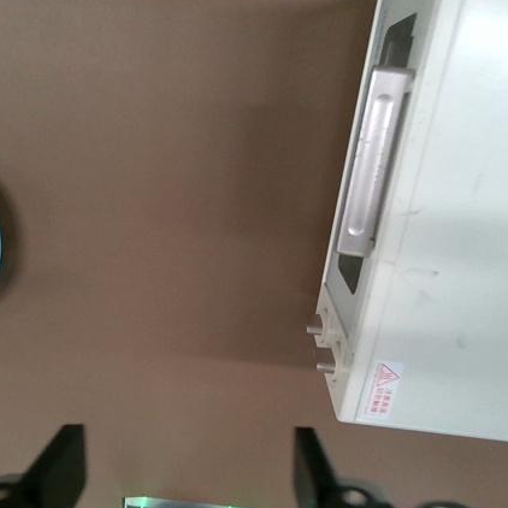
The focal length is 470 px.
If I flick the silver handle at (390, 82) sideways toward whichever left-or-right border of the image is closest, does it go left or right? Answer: Right.
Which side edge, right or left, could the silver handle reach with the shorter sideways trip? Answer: Right.
